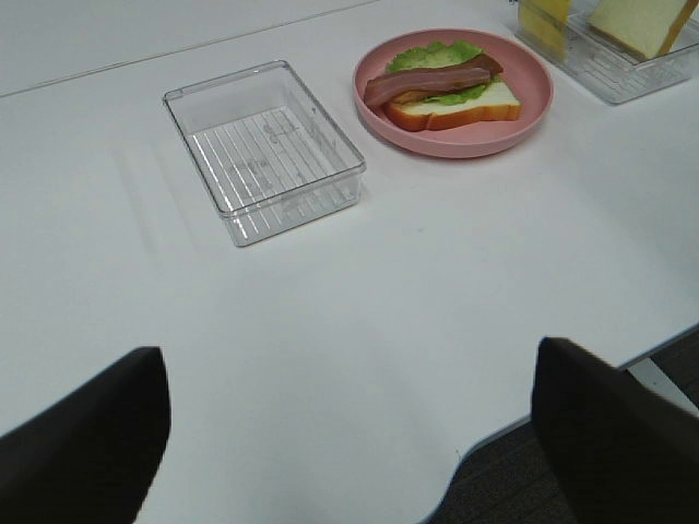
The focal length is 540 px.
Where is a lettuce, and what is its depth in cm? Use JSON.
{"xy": [438, 55], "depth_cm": 60.7}
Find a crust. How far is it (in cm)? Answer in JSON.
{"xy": [508, 111], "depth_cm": 56.1}
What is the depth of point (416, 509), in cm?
32.8
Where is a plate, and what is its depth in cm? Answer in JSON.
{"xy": [478, 139], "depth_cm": 54.9}
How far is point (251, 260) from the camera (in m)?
0.46
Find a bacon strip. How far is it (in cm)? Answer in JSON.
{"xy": [476, 71], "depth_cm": 57.3}
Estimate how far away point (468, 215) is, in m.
0.49
